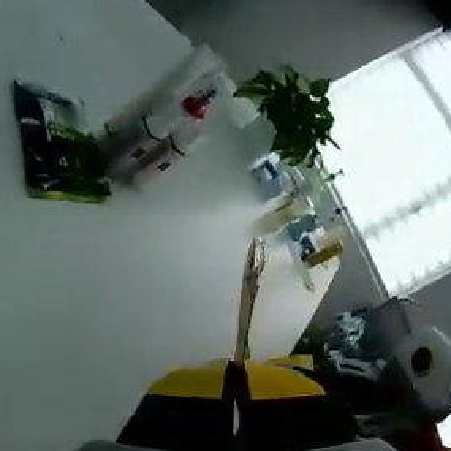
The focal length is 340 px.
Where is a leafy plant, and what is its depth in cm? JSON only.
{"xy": [293, 111], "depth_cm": 110.1}
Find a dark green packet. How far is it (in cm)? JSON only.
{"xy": [56, 141], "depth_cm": 31.7}
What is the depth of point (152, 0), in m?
2.955
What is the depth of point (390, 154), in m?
2.331
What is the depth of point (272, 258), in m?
0.802
